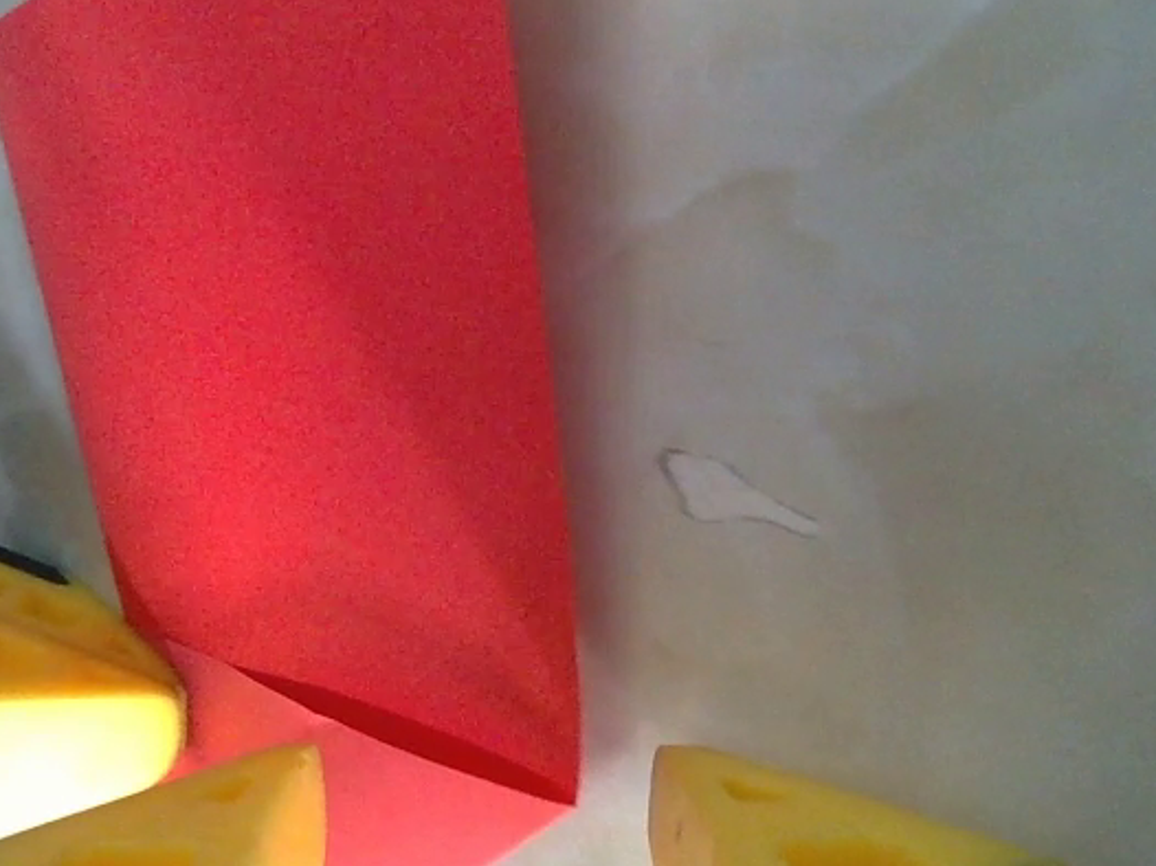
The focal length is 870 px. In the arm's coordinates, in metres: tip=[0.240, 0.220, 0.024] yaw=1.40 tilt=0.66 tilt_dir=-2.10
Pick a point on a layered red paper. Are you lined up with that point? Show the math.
Layered red paper: at (260, 117)
Where the gripper would land, going straight down: (557, 732)
Gap right in the picture ≈ -0.042 m
Gap up in the picture ≈ 0.073 m
Picture right, in the arm's axes = (cos(yaw), sin(yaw)) = (cos(1.40), sin(1.40)) = (0.170, 0.985)
Picture up, in the arm's axes = (-sin(yaw), cos(yaw)) = (-0.985, 0.170)
Move = gap right · picture right + gap up · picture up = -0.042 · (0.170, 0.985) + 0.073 · (-0.985, 0.170) = (-0.079, -0.029) m
Goal = tip + move = (0.240, 0.220) + (-0.079, -0.029) = (0.161, 0.191) m
Distance to move = √((-0.079)² + (-0.029)²) = 0.084 m
Lined up (within 0.02 m)? 0.084 ≥ 0.02, so no
